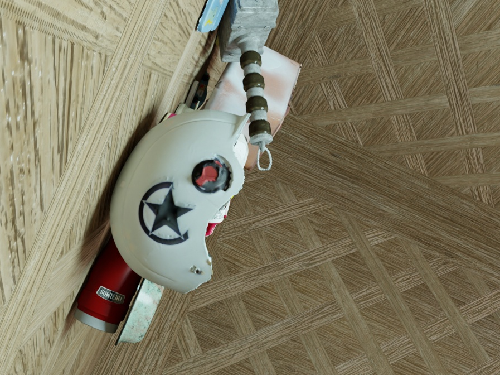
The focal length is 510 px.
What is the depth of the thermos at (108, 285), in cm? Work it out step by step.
Edge pixels: (113, 240), (76, 319)
Real span across the view ≈ 15.1 cm
Apparent span = √((113 - 76)² + (319 - 240)²) = 87 px
Distance = focal length · real span / apparent span = 510 · 15.1 / 87 = 88.5 cm
